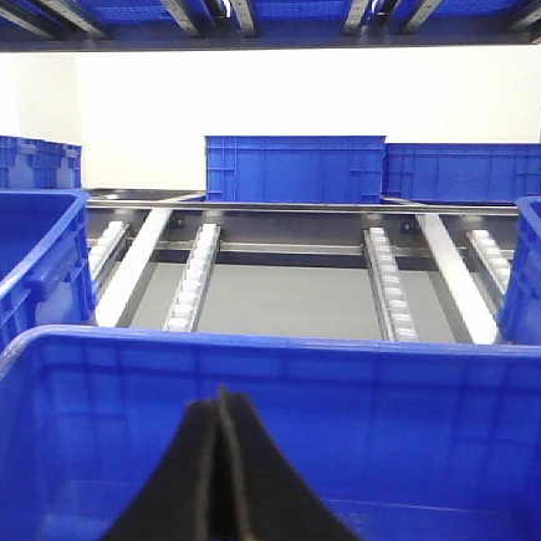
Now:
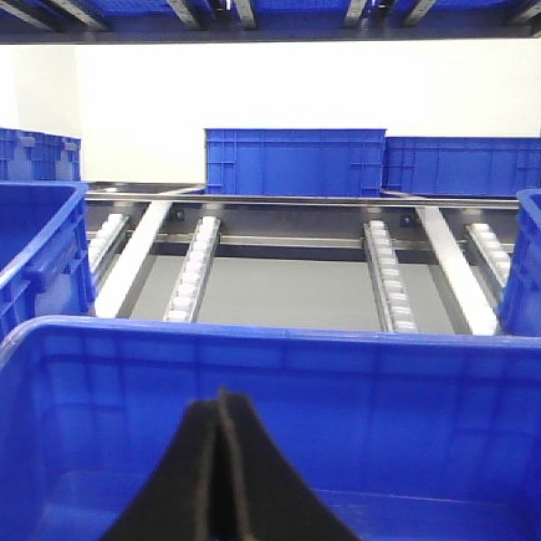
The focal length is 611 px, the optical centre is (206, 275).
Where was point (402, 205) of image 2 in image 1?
[402, 212]
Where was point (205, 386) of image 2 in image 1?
[206, 395]
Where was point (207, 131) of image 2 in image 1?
[207, 138]
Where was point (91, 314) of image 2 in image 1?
[92, 323]
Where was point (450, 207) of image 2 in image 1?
[450, 213]
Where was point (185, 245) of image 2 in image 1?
[186, 252]
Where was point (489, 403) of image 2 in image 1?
[489, 412]
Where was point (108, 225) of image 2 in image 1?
[109, 233]
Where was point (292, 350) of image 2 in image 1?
[293, 359]
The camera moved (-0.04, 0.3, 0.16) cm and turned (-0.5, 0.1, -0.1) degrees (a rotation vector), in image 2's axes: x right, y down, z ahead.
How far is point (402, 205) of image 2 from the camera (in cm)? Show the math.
Same point in image 1: (402, 212)
Lens distortion: small
Without the rotation = (402, 212) rotated by (0.5, -0.1, 0.1) degrees = (401, 207)
Parallax in y = 207 - 205 = 2 px, too small to triangulate
Depth by eye: about 110.8 cm
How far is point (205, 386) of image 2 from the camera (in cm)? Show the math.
Same point in image 1: (206, 395)
Lens distortion: small
Without the rotation = (206, 395) rotated by (0.5, -0.1, 0.1) degrees = (205, 389)
Parallax in y = 389 - 386 = 3 px, too small to triangulate
Depth by eye: about 49.8 cm
